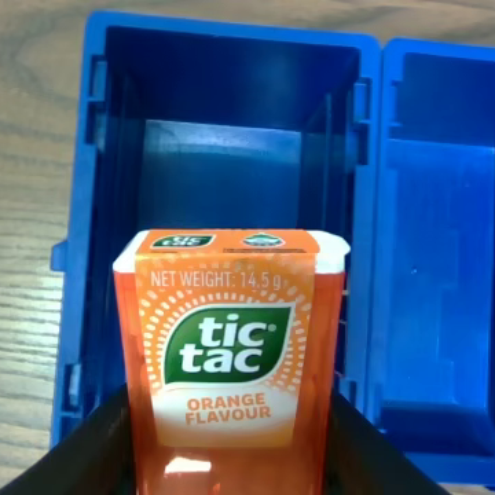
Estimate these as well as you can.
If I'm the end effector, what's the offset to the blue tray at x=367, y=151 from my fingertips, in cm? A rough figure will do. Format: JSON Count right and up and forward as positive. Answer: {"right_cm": 4, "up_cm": 4, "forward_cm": 8}
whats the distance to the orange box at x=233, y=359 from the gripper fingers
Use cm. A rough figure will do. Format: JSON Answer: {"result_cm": 3}
